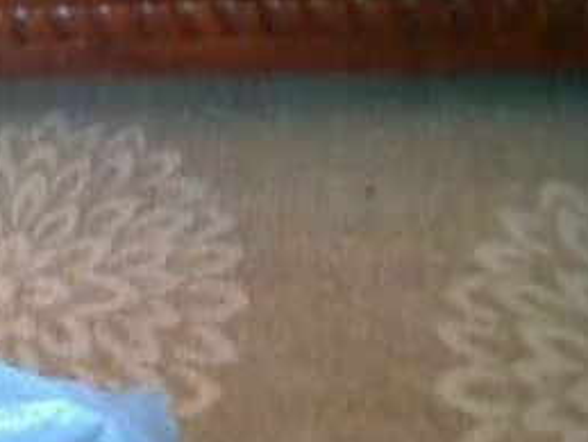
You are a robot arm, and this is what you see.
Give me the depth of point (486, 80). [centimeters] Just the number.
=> 87.2
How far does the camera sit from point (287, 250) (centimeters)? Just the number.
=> 69.2
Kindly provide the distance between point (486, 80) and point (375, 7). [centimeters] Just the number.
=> 21.6
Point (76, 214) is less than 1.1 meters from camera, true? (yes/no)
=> yes
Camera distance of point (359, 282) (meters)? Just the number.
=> 0.672
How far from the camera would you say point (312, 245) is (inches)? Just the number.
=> 27.4
